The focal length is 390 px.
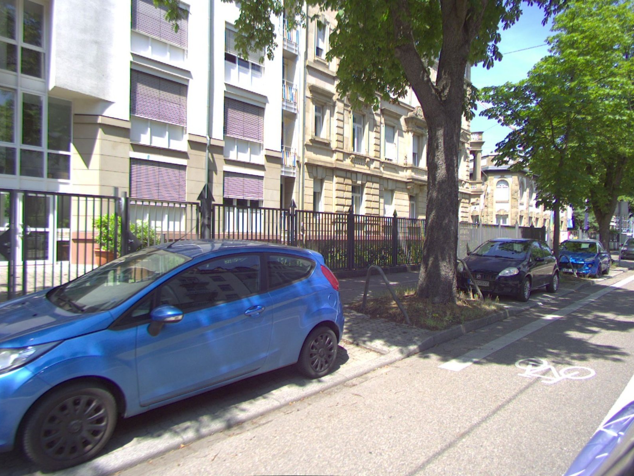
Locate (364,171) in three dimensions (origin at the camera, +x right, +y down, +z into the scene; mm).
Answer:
(2653, -3624, 22351)

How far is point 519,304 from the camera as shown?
9117 millimetres

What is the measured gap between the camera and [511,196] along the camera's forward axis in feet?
135

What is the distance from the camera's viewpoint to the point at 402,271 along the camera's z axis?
14280 mm

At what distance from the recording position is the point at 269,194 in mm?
17602

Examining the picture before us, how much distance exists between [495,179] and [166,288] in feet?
139

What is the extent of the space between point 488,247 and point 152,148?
37.8ft

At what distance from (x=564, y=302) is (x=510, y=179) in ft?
115

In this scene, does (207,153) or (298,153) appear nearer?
(207,153)

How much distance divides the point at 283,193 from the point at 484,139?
20612 mm

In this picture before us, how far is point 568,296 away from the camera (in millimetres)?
10494

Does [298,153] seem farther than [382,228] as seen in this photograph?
No

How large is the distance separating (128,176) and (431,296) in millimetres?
10678

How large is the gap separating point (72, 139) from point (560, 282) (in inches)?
611

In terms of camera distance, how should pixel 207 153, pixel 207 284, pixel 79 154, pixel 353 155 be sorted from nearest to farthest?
pixel 207 284 → pixel 79 154 → pixel 207 153 → pixel 353 155

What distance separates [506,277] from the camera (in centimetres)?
1026

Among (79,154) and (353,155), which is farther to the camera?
(353,155)

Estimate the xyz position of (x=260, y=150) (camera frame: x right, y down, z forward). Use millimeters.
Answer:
(-2537, -3747, 17386)

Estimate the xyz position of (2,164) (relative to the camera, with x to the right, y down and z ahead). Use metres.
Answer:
(-9.59, -2.15, 11.44)

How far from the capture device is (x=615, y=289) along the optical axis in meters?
12.1

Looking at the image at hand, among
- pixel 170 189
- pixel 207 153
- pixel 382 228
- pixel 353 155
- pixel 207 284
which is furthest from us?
pixel 382 228

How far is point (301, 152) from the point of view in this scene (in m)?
18.9

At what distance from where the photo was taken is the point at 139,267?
346cm
